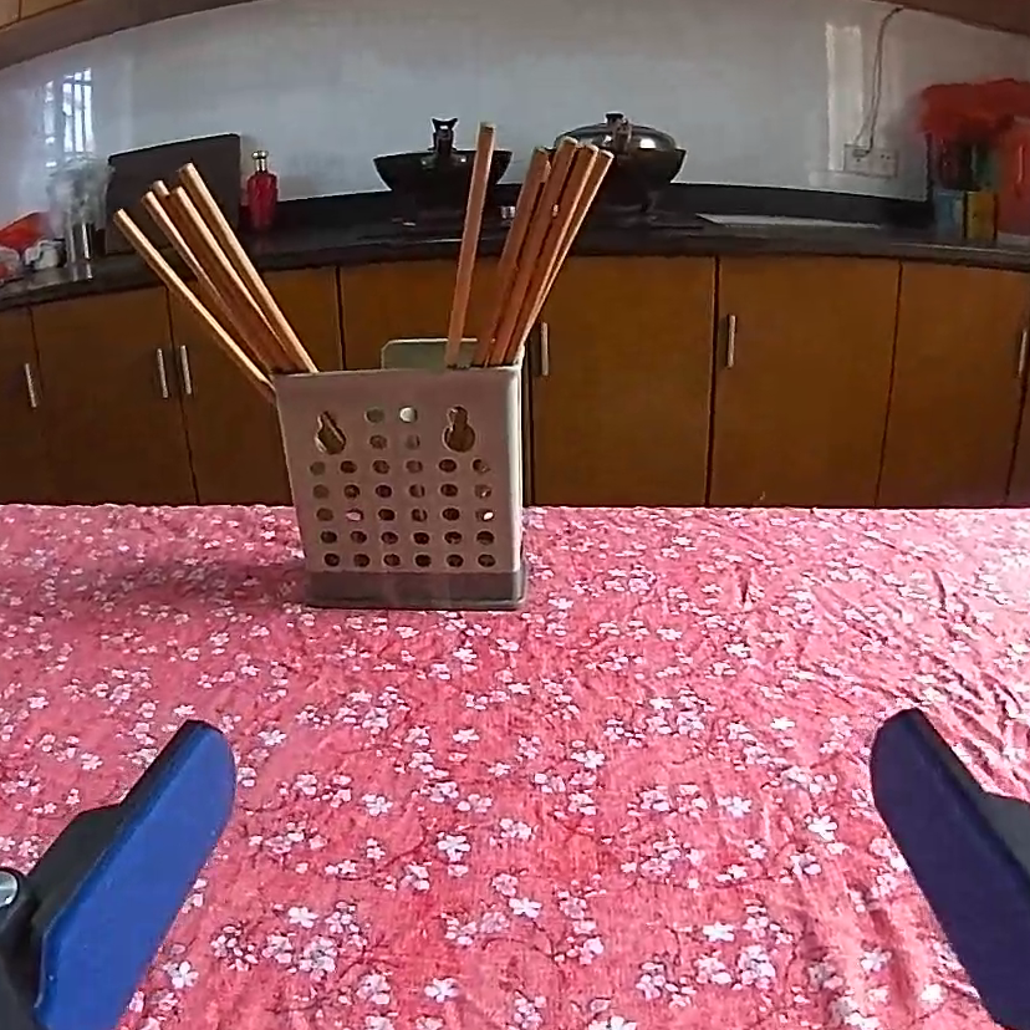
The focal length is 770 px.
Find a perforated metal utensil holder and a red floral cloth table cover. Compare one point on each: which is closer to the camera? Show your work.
Perforated metal utensil holder: pixel (401, 460), depth ~ 40.9 cm
Red floral cloth table cover: pixel (559, 977), depth ~ 22.3 cm
Compare the depths: 22.3 < 40.9
Closer: red floral cloth table cover
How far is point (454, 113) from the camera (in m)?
1.849
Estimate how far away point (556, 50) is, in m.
1.795
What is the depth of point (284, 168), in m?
1.878
